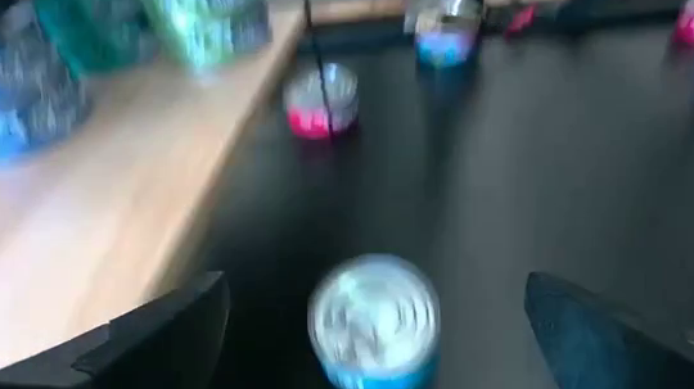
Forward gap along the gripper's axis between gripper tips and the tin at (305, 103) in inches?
Approx. 15.2 inches
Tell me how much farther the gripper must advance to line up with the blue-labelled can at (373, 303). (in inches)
Approx. 5.7 inches
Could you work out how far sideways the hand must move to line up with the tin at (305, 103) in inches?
Left: 2.1 inches
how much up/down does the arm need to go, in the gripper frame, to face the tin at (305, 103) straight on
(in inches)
Up: 0.6 inches
